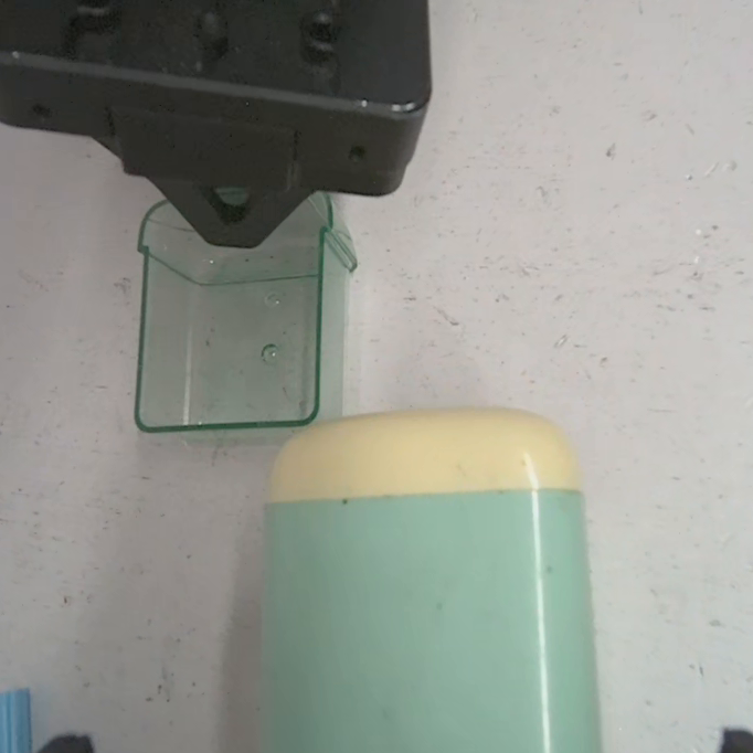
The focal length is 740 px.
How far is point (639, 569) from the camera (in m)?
0.180
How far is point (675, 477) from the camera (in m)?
0.184
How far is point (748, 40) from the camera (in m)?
0.210
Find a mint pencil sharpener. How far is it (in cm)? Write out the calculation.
Position in the image: (431, 653)
Edges: (261, 676), (596, 676)
Size in pixels = 596 − 261 = 335 px
Physical size ≈ 5.6 cm
Depth = focal length × physical size / size in pixels = 740 × 5.6 / 335 = 12.4 cm
